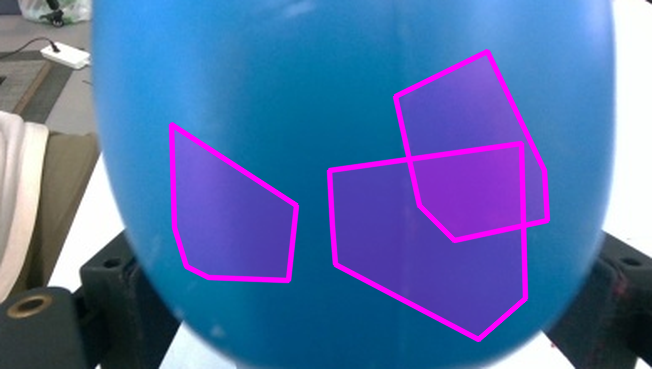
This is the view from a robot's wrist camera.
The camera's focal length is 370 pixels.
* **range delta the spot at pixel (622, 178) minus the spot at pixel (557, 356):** 7.5 cm.
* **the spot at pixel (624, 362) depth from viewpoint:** 7.2 cm.
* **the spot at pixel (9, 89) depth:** 121.7 cm.
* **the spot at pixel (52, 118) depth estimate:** 120.1 cm.
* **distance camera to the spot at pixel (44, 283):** 30.5 cm.
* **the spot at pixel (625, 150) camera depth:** 25.7 cm.
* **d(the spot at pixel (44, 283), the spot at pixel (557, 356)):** 37.6 cm.
